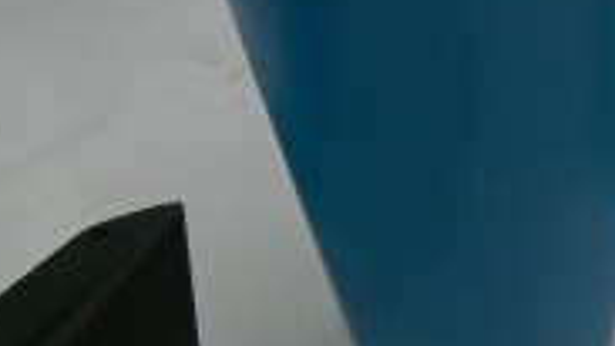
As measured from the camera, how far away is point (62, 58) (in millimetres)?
302

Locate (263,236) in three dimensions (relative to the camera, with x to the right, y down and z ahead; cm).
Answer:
(-1.2, 1.9, 22.6)

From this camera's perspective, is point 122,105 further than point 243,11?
Yes

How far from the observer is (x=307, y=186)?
0.079 metres

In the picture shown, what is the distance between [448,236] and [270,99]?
2.2 centimetres

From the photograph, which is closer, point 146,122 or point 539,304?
point 539,304

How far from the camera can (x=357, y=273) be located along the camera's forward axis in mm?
86

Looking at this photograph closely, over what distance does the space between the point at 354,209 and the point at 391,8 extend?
1.11 inches

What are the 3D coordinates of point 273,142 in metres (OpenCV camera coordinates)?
(-0.010, -0.010, 0.249)

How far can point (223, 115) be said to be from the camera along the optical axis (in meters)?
0.263

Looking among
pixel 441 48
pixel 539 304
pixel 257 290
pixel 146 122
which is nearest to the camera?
pixel 441 48

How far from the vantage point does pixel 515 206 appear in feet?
0.225

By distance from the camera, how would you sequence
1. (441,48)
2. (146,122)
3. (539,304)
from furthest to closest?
(146,122), (539,304), (441,48)

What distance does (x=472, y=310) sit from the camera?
0.272 feet

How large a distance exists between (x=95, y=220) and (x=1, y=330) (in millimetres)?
178

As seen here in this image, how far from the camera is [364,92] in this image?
60 mm

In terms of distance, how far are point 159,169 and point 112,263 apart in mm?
173

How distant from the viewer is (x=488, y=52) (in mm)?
54

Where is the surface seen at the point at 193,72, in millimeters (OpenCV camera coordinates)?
(-40, -37, 281)

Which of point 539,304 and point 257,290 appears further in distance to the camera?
point 257,290

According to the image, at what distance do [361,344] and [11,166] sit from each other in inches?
7.75

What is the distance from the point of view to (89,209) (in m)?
0.249
